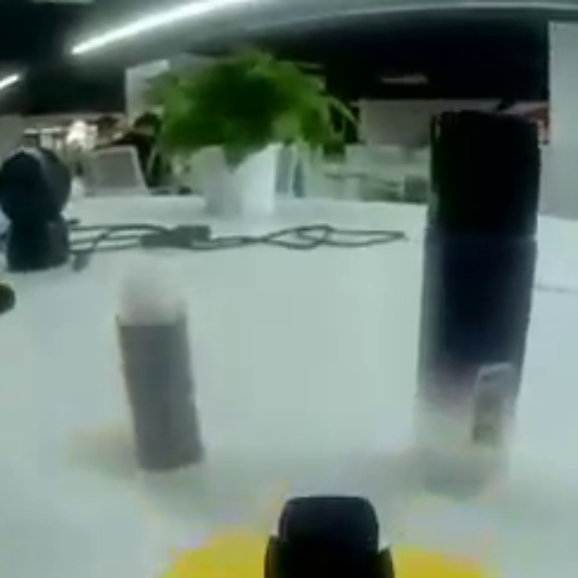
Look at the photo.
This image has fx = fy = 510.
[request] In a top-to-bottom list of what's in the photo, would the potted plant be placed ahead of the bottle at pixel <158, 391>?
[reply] yes
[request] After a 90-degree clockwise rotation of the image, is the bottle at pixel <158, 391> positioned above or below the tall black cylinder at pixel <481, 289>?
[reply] above
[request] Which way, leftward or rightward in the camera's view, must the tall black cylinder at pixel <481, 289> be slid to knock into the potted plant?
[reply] leftward
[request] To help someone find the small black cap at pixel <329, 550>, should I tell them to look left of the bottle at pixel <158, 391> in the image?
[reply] no
